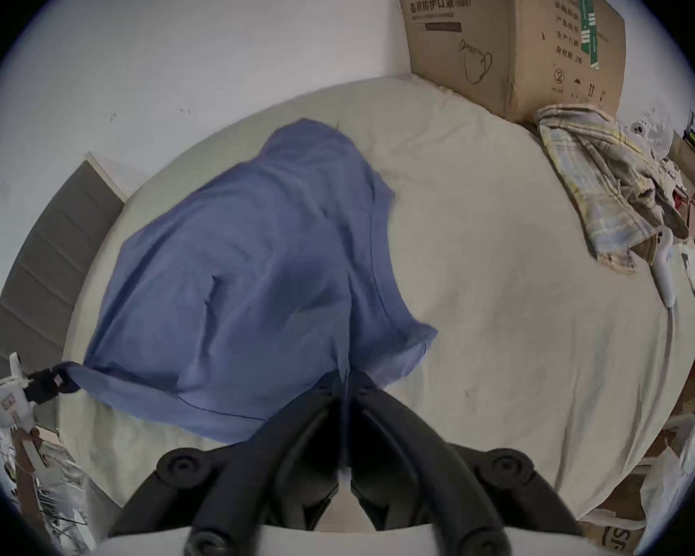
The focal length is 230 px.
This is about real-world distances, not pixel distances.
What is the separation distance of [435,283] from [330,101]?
633 millimetres

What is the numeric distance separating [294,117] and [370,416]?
0.68 m

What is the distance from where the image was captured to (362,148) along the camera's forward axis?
1.091ft

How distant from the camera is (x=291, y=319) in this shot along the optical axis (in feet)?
0.65

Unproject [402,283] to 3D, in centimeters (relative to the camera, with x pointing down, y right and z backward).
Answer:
(0.5, 4.9, -19.9)

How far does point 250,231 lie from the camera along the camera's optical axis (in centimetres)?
27.4

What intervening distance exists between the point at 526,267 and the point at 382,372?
169 mm

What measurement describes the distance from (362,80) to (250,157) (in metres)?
0.59

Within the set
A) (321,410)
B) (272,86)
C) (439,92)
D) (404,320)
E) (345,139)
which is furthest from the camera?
(272,86)

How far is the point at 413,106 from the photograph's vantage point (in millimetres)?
406

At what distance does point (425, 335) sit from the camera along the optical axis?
0.557 ft

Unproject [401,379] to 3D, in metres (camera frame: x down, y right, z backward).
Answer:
(0.076, 0.041, -0.157)

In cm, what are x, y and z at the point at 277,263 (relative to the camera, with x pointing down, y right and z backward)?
(-1.5, -7.4, -23.2)

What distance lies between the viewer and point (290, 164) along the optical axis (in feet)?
1.07

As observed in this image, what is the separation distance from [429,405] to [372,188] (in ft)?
0.78

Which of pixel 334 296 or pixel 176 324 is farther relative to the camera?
pixel 176 324

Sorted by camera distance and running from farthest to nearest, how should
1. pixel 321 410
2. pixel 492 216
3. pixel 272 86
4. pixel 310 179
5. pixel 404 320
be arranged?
pixel 272 86 > pixel 310 179 > pixel 492 216 > pixel 404 320 > pixel 321 410

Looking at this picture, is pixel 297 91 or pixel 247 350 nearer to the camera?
pixel 247 350

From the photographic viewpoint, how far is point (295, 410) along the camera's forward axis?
0.245ft

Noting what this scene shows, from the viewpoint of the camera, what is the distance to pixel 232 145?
1.719ft

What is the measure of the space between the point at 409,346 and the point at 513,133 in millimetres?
445

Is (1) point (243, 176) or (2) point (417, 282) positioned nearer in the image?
(2) point (417, 282)

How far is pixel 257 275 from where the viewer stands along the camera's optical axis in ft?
0.76
